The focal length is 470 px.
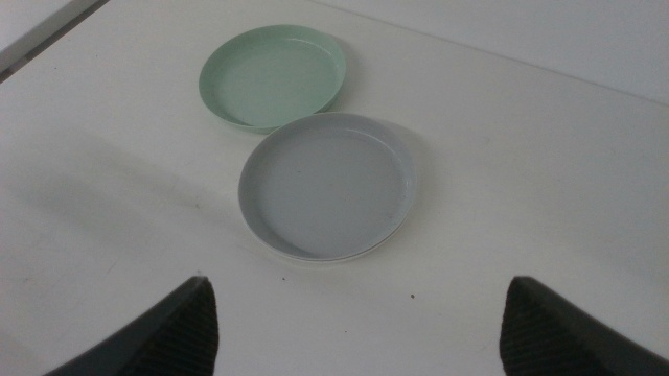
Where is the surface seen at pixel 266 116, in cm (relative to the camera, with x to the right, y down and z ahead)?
(-8.3, -8.5, 56.9)

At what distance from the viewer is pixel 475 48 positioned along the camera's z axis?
605 millimetres

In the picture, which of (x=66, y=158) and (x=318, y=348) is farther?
(x=66, y=158)

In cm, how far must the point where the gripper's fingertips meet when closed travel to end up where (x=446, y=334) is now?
32.2

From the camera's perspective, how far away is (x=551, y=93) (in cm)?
55.6

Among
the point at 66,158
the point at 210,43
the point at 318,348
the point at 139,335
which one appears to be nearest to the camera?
the point at 139,335

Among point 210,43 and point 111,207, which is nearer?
point 111,207

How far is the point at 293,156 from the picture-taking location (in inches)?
20.99

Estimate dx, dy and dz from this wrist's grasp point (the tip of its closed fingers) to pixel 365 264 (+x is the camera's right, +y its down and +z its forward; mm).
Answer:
(23, 43, 336)

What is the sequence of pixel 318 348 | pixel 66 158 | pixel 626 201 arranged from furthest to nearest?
pixel 66 158
pixel 626 201
pixel 318 348

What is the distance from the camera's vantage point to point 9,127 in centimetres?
60.1

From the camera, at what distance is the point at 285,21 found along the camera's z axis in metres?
0.666

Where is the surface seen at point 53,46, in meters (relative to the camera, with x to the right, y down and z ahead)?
(-0.404, -0.203, 0.684)

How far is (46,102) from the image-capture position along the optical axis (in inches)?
24.42

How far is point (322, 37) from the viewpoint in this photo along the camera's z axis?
2.021 ft

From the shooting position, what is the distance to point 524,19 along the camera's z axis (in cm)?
54.3

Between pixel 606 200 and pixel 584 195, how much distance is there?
0.067 ft

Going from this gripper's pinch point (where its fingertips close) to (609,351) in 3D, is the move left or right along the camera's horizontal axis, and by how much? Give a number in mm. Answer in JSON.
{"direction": "right", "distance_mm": 41}

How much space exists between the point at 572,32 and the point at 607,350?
1.752ft

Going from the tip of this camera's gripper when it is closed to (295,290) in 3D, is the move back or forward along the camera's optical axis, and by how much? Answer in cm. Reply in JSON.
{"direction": "forward", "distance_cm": 32.8}

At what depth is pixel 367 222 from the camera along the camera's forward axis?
474 mm

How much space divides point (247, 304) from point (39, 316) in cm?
20.3

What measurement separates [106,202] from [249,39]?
0.275 meters

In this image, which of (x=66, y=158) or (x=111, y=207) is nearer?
(x=111, y=207)

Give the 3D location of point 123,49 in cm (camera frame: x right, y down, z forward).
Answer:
(-29.5, -19.3, 66.5)

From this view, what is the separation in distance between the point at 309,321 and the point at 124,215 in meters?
0.238
